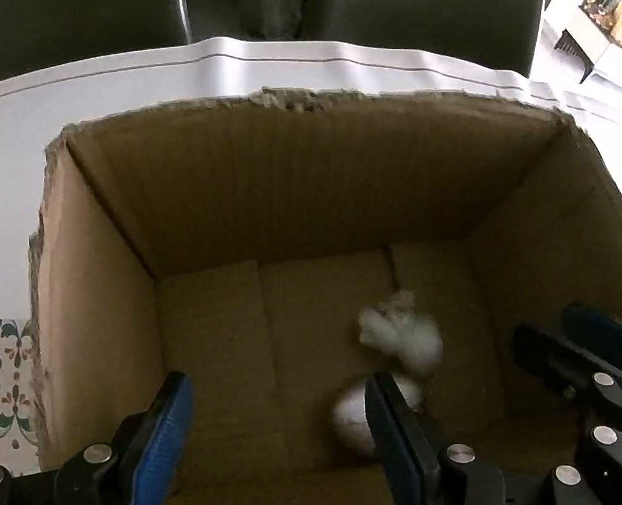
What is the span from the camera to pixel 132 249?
0.187m

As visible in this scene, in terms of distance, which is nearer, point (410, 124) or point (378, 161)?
point (410, 124)

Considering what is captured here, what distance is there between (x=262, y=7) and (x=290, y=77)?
3.860 feet

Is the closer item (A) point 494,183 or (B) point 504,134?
(B) point 504,134

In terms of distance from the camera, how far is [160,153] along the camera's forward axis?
0.131 meters

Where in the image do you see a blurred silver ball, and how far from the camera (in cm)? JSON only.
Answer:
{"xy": [353, 415], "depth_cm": 20.8}

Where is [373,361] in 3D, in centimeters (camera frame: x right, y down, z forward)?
(4.1, 6.8, 23.5)

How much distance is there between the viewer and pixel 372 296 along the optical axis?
252 mm

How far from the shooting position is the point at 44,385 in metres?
0.079

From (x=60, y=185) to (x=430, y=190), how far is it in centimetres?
17.0

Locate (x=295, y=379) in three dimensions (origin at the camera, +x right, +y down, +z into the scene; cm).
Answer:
(-0.9, 7.6, 22.4)

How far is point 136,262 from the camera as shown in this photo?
0.631ft

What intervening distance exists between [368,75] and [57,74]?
13.39 inches

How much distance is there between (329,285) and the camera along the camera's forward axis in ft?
0.823

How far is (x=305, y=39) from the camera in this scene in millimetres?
552

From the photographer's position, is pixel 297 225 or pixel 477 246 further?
pixel 477 246

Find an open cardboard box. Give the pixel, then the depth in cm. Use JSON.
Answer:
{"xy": [302, 99], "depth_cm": 12.7}

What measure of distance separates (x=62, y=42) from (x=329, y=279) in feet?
1.394

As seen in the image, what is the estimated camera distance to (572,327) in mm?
136
